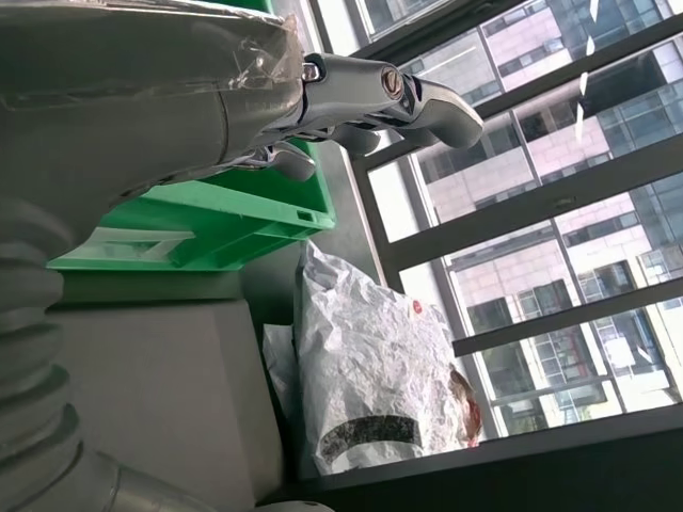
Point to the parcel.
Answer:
(371, 372)

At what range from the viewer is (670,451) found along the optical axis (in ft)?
0.717

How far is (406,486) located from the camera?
0.935 ft

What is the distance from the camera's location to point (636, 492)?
224mm

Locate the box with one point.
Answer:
[222, 212]

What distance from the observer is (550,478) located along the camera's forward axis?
9.67 inches

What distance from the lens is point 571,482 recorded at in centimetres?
24.0

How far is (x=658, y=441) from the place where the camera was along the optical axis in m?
0.221
